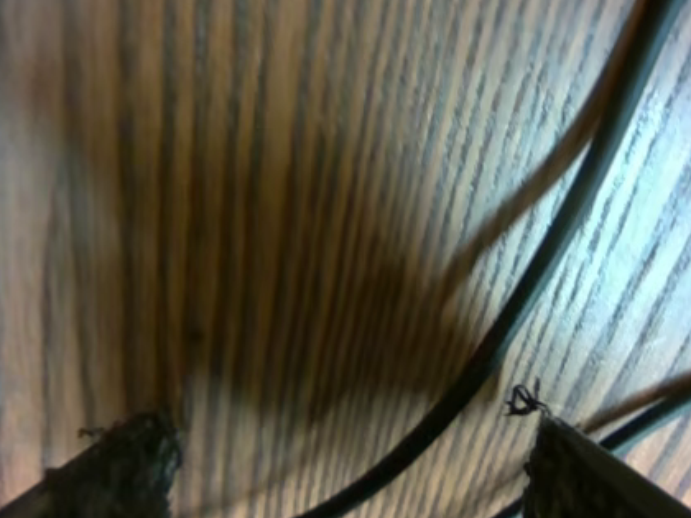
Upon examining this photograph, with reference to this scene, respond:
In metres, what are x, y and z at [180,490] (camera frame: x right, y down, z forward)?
(-0.033, 0.047, 0.109)

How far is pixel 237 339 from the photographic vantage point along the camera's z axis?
9.3 cm

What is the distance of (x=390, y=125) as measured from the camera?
0.257 ft

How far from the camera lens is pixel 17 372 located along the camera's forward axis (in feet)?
0.307

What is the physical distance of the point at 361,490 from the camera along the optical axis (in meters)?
0.110

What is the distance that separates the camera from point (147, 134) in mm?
76

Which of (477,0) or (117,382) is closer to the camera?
(477,0)

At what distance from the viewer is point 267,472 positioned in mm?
109

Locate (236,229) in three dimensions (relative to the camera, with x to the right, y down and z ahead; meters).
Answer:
(-0.017, -0.005, 0.084)

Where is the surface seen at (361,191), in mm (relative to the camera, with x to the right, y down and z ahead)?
(2, -10, 83)

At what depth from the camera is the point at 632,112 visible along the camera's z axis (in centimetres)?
7.9

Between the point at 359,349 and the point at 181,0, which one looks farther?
the point at 359,349

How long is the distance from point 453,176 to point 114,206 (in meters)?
0.052

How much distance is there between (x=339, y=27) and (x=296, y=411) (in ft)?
0.223

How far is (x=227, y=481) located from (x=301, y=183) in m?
0.065

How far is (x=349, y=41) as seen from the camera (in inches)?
2.86

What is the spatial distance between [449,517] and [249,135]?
3.69 inches

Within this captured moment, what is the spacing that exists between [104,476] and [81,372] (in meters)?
0.030

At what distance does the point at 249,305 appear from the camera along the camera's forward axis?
3.56 inches

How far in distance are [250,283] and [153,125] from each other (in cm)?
2.9
